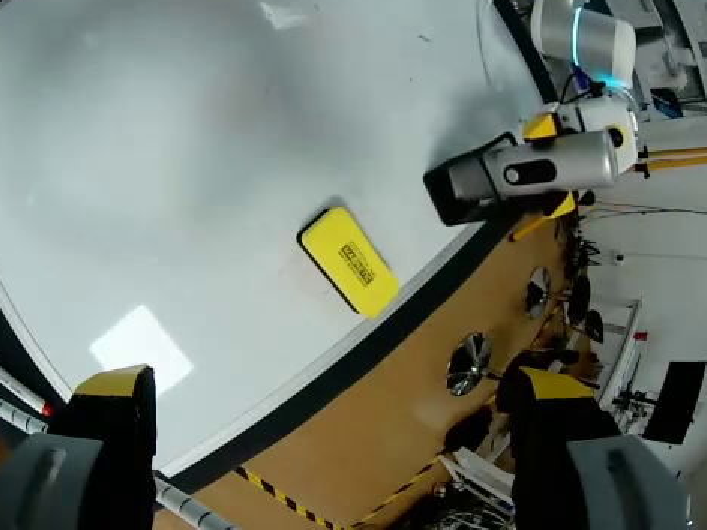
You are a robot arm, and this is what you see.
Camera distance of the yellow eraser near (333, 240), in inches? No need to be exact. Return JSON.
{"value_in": 11}
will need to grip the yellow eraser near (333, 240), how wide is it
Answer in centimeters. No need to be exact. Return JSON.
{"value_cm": 5}
